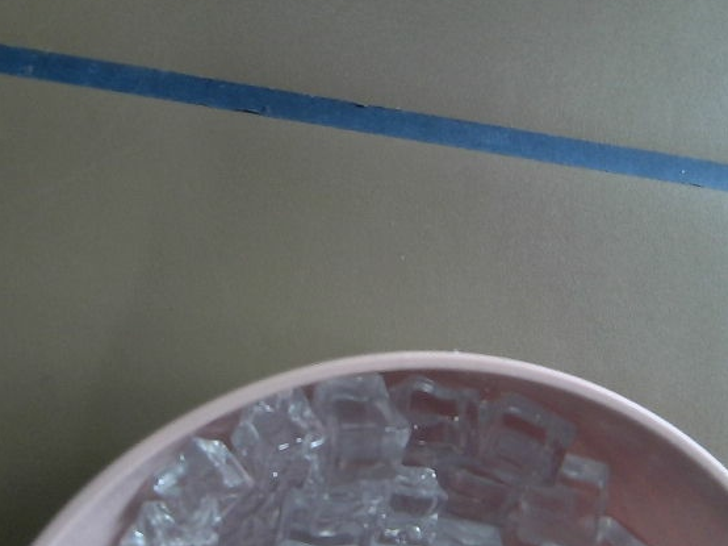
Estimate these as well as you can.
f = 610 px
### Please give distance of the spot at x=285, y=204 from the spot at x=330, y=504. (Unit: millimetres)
approximately 105 mm

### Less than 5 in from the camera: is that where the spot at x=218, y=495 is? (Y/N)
N

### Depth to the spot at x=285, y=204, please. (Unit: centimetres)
approximately 22.2 cm

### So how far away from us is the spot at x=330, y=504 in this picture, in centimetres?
approximately 17.4 cm

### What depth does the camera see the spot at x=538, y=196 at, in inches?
approximately 9.0 in

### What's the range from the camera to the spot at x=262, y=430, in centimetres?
approximately 16.5 cm

